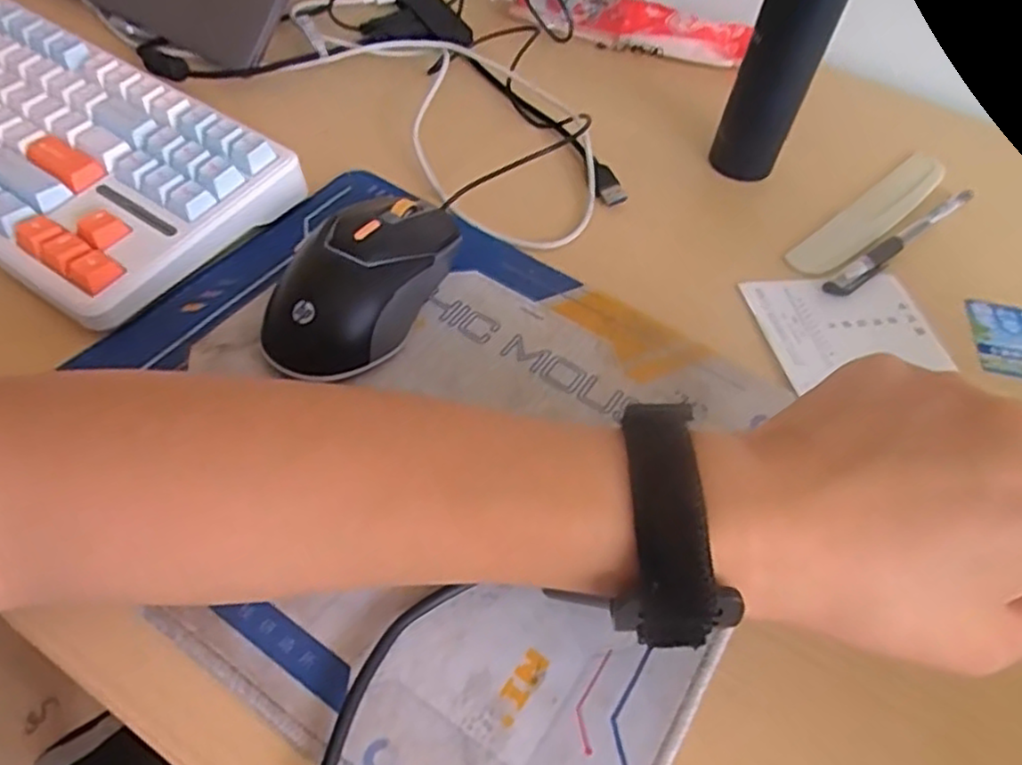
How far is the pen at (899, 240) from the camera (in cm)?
40.9
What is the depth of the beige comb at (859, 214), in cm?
42.6
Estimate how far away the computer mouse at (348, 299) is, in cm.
33.3
